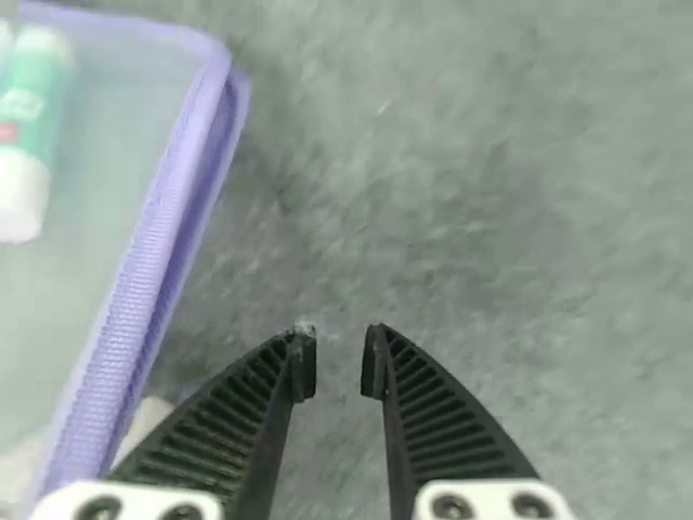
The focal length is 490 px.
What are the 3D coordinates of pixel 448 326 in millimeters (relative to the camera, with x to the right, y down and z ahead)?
(49, 35, 261)

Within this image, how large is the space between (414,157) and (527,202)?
7.1cm

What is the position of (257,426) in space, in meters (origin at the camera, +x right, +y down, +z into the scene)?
(-0.019, 0.031, 0.092)

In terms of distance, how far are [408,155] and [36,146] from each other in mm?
161

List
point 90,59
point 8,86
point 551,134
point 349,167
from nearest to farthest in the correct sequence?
1. point 8,86
2. point 90,59
3. point 349,167
4. point 551,134

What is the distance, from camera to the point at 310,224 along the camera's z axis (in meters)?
0.238

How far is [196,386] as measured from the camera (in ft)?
0.745

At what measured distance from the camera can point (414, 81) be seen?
25.1cm

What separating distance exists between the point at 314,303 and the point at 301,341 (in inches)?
4.77

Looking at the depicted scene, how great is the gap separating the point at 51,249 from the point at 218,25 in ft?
0.406

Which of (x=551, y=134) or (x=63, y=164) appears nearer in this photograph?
(x=63, y=164)

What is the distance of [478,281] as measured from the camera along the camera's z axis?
0.867ft

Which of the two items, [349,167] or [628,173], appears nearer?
[349,167]

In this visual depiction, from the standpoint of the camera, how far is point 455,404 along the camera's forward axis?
105 millimetres

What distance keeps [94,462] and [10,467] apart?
0.380ft

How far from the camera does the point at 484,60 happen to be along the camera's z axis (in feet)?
0.861

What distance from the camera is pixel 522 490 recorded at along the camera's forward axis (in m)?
0.076

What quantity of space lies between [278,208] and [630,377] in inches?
9.11

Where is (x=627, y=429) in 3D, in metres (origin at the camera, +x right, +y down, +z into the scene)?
(0.163, 0.102, 0.296)

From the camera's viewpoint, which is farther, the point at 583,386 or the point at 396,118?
the point at 583,386

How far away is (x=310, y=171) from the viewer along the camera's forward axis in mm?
238

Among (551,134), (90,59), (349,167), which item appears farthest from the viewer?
(551,134)

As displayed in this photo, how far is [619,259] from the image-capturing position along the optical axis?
0.949 ft
